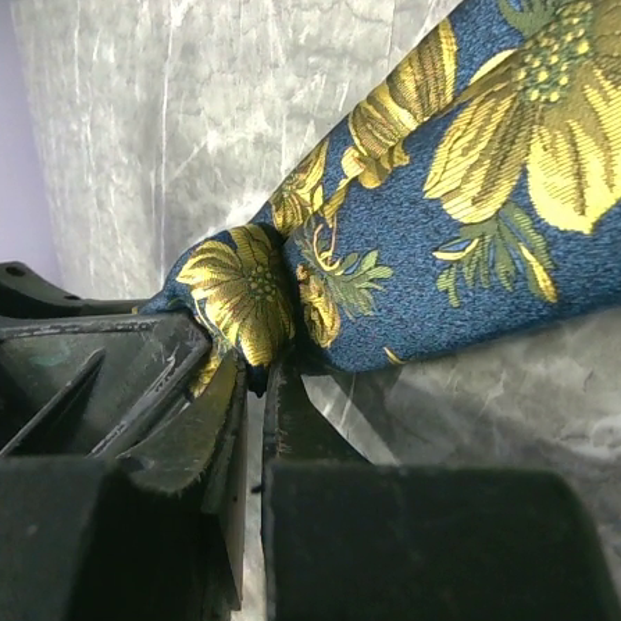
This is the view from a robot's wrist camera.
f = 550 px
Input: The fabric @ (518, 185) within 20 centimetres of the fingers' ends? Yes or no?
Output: yes
